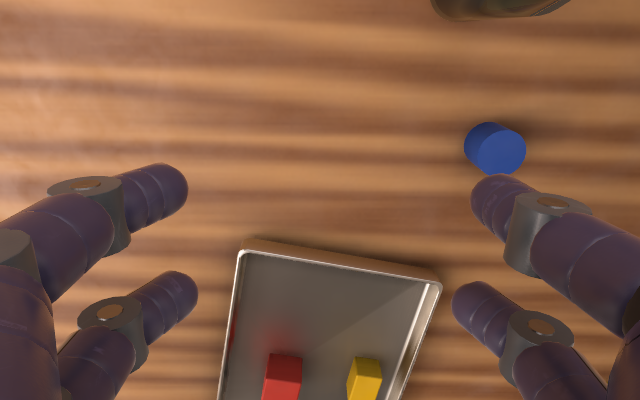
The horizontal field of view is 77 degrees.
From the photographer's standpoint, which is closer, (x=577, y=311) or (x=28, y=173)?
(x=28, y=173)

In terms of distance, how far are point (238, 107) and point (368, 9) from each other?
0.12m

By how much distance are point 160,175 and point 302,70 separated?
195 millimetres

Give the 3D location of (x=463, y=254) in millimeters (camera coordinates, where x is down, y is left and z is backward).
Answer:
(49, -130, -366)

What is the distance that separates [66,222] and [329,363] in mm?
356

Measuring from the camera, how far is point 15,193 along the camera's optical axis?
33.8 cm

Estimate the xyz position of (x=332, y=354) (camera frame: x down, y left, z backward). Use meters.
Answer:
(0.154, -0.013, -0.404)

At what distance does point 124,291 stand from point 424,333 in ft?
0.92

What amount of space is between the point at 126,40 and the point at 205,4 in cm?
6.4

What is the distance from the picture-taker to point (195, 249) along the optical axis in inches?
14.20

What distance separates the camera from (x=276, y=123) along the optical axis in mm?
318

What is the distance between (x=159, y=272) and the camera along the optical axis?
36.9 centimetres

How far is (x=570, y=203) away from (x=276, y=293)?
29.6 centimetres

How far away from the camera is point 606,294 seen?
86 millimetres

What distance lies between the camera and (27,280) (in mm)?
75

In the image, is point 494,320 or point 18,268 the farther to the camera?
point 494,320

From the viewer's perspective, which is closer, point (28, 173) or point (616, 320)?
point (616, 320)

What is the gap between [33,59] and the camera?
0.30 meters

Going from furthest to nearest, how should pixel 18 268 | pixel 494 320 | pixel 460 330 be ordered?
pixel 460 330, pixel 494 320, pixel 18 268

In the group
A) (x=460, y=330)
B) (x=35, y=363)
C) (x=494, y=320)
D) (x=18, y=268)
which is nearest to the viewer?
(x=35, y=363)

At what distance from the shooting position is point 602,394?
10.6 centimetres

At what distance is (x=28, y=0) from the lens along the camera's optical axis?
28.3cm

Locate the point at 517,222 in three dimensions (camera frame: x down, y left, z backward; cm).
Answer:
(0.6, -5.6, -11.4)
